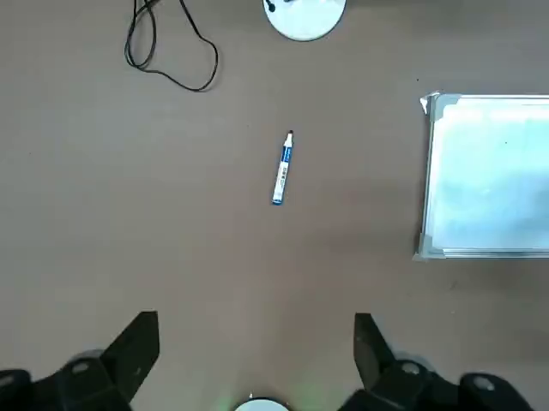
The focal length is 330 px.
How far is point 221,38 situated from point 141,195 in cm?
31.7

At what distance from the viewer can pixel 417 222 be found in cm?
62.5

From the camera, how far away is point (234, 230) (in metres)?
0.633

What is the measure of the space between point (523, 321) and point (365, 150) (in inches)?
18.50

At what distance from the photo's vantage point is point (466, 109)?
0.576m

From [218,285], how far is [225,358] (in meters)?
0.159

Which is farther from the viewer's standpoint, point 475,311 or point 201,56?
point 475,311

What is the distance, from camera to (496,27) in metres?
0.561

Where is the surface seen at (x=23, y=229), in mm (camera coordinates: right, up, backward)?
(-490, -38, -640)

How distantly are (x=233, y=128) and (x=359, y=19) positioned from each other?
28.5 centimetres

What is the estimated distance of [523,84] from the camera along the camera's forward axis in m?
0.576

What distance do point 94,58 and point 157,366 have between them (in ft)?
1.990

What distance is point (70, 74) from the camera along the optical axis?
58.8 cm

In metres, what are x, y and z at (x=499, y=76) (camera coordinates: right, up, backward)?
(0.390, 0.234, -0.575)

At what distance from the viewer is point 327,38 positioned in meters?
0.570

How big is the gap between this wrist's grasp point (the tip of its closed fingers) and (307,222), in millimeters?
478

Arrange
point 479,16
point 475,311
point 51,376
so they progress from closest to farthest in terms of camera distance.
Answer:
point 51,376 → point 479,16 → point 475,311

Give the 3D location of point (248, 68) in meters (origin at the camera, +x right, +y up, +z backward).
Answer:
(-0.048, 0.248, -0.581)

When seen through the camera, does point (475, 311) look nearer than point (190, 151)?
No

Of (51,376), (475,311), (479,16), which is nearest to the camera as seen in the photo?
(51,376)

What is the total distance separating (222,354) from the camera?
67.9 centimetres

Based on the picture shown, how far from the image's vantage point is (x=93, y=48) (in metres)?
0.579

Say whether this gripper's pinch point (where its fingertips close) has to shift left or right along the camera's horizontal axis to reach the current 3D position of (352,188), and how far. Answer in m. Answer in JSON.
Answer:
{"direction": "right", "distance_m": 0.151}

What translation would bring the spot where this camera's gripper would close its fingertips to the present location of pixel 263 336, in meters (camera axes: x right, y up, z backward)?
(-0.016, -0.204, -0.514)

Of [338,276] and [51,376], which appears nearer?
[51,376]

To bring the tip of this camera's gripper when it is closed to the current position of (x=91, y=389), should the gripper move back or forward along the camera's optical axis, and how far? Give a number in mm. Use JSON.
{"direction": "back", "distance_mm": 73}

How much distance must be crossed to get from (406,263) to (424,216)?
0.097 meters
